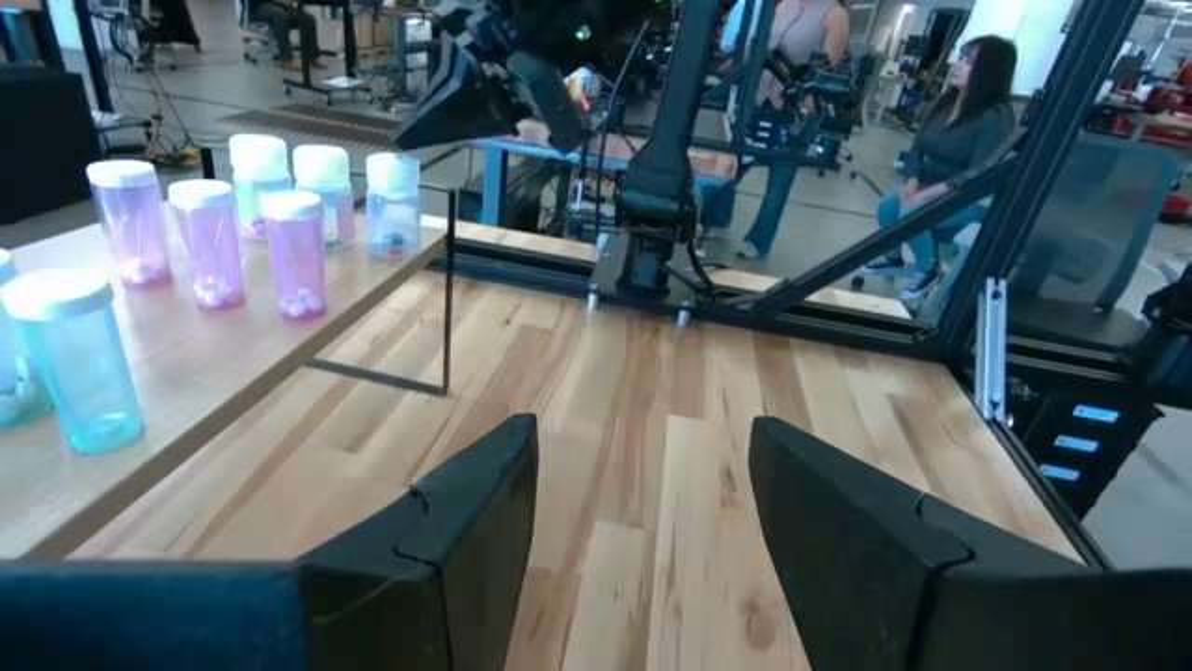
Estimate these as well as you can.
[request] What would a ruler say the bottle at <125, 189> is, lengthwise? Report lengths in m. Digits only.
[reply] 0.065
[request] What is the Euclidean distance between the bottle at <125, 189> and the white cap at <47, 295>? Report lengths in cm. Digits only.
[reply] 13.3
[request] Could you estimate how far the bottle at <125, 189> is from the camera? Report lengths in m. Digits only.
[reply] 0.292
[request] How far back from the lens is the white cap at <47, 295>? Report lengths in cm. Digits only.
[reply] 18.9
